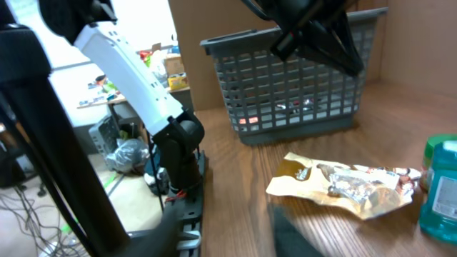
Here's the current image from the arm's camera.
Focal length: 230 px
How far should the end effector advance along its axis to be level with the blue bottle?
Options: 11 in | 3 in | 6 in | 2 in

6 in

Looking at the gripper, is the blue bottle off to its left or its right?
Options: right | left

right

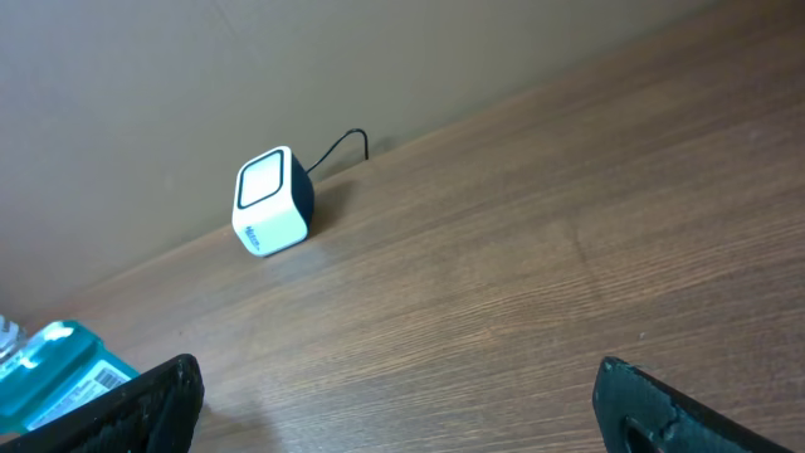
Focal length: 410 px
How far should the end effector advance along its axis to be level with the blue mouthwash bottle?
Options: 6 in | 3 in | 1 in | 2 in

6 in

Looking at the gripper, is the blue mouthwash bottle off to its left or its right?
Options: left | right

left

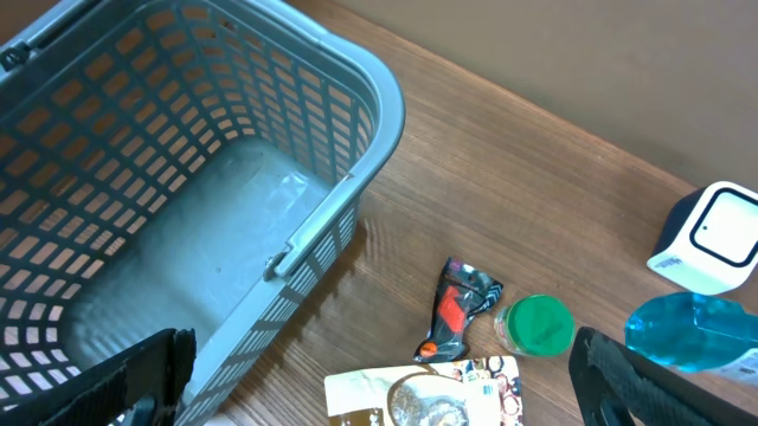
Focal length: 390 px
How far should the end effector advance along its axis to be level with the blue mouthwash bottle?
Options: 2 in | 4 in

4 in

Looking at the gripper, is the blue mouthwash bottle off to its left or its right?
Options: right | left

right

